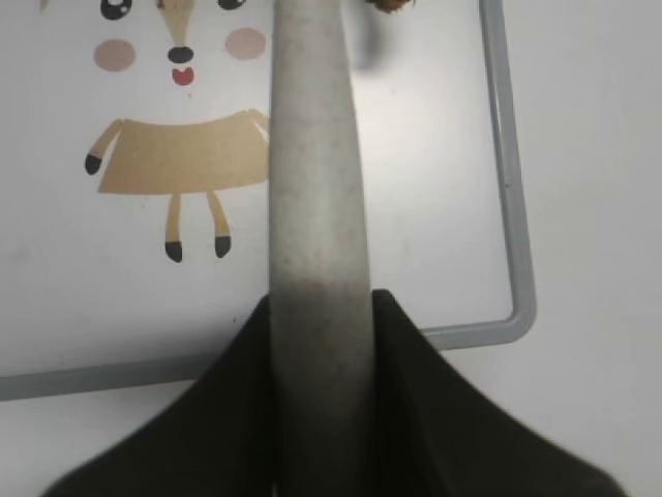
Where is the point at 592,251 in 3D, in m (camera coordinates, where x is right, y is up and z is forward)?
(0.091, -0.008, 0.180)

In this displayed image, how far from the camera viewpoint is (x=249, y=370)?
8.4cm

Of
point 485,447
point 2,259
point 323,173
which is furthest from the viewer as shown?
point 2,259

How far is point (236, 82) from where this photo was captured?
0.174 metres

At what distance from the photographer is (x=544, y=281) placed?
180mm

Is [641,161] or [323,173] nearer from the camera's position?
[323,173]

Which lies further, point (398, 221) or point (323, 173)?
point (398, 221)

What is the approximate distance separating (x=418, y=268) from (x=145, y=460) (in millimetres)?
126

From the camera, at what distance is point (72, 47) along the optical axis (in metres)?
0.173

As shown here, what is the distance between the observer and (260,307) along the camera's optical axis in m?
0.110

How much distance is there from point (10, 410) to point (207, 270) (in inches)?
3.30

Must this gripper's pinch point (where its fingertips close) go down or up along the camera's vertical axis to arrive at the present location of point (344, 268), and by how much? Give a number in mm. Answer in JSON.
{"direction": "up", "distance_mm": 19}

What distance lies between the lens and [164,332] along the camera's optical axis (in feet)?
0.566

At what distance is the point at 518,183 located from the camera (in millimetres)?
177

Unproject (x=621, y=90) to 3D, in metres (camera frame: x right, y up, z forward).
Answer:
(0.102, 0.049, 0.181)

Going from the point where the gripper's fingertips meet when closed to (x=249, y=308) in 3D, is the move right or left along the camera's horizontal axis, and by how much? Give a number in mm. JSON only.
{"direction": "left", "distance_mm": 27}

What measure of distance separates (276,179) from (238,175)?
0.292ft

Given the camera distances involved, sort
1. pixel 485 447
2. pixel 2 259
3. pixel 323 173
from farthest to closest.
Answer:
pixel 2 259, pixel 323 173, pixel 485 447

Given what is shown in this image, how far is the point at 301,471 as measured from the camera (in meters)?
0.084

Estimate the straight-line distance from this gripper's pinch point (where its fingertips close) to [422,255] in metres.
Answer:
0.065

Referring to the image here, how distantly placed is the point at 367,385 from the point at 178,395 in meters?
0.112

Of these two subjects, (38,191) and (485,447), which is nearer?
(485,447)

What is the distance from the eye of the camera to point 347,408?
84mm

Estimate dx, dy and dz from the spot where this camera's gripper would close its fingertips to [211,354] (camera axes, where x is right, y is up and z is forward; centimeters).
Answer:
(-4.0, -1.7, 5.2)

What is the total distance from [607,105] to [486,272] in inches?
2.90

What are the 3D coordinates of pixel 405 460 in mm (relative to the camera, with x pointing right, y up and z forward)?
(10, -32, 72)

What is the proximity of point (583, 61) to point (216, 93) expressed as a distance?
0.129 metres
